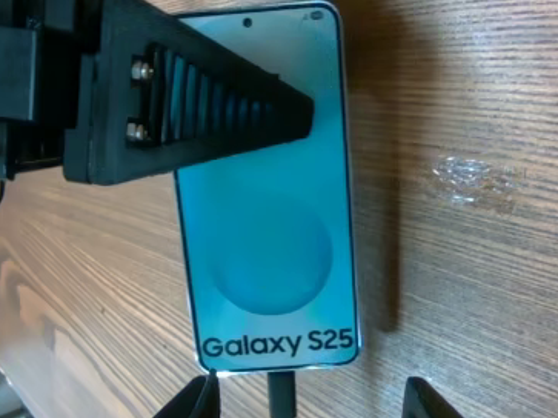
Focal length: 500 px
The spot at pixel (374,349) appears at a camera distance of 0.224m.
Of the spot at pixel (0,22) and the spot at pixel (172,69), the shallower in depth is the spot at pixel (0,22).
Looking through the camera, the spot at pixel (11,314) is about 0.690m away.
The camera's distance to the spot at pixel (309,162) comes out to 0.190m.
